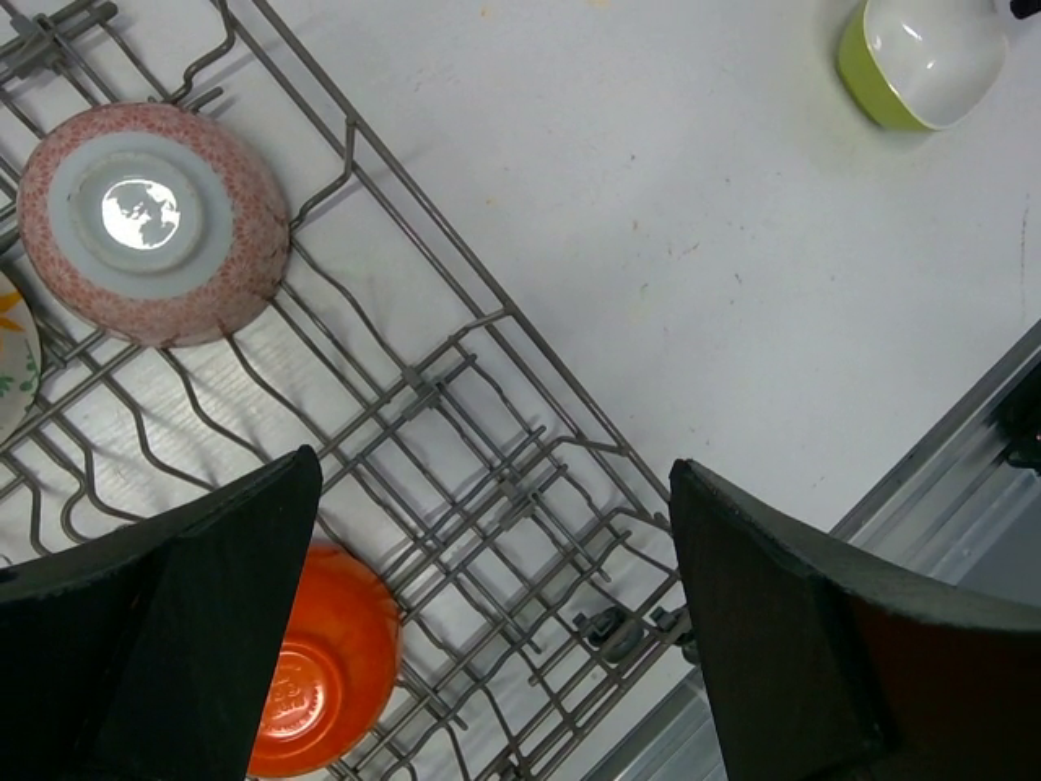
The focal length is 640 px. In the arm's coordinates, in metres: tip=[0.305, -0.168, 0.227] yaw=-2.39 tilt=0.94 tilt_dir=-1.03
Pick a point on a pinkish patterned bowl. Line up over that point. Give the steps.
Pinkish patterned bowl: at (153, 220)
Spot straight below the gripper: (406, 436)
Gap right in the picture: about -0.111 m
Gap up in the picture: about 0.092 m
Picture right, in the arm's axes = (cos(yaw), sin(yaw)) = (cos(-2.39), sin(-2.39)) = (-0.731, -0.683)
Picture up, in the arm's axes = (-sin(yaw), cos(yaw)) = (0.683, -0.731)
Move = gap right * picture right + gap up * picture up = -0.111 * (-0.731, -0.683) + 0.092 * (0.683, -0.731) = (0.144, 0.009) m
Goal = tip + move = (0.305, -0.168) + (0.144, 0.009) = (0.449, -0.159) m
Length of the move = sqrt(0.144^2 + 0.009^2) = 0.144 m
Lined up before the move (within 0.02 m)? 0.144 >= 0.02, so no
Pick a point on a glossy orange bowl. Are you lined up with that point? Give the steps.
Glossy orange bowl: at (334, 679)
Spot straight below the gripper: (406, 436)
Gap right in the picture: about -0.037 m
Gap up in the picture: about -0.105 m
Picture right, in the arm's axes = (cos(yaw), sin(yaw)) = (cos(-2.39), sin(-2.39)) = (-0.731, -0.683)
Picture up, in the arm's axes = (-sin(yaw), cos(yaw)) = (0.683, -0.731)
Move = gap right * picture right + gap up * picture up = -0.037 * (-0.731, -0.683) + (-0.105) * (0.683, -0.731) = (-0.045, 0.102) m
Goal = tip + move = (0.305, -0.168) + (-0.045, 0.102) = (0.260, -0.066) m
Length of the move = sqrt((-0.045)^2 + 0.102^2) = 0.111 m
Lined up (within 0.02 m)? 0.111 >= 0.02, so no
